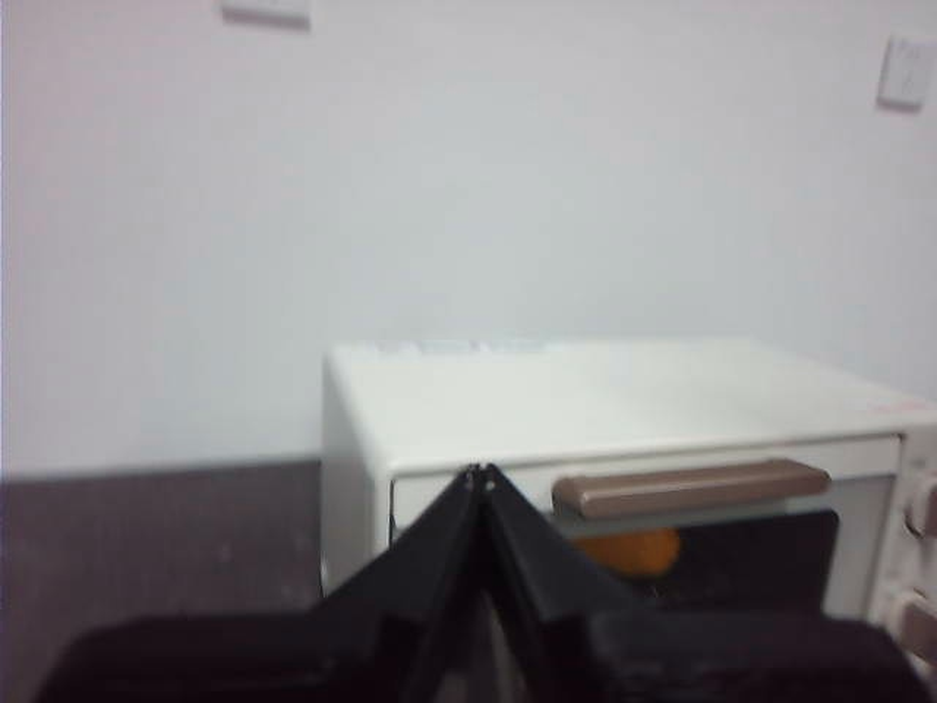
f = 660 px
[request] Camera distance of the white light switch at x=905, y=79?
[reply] approximately 965 mm
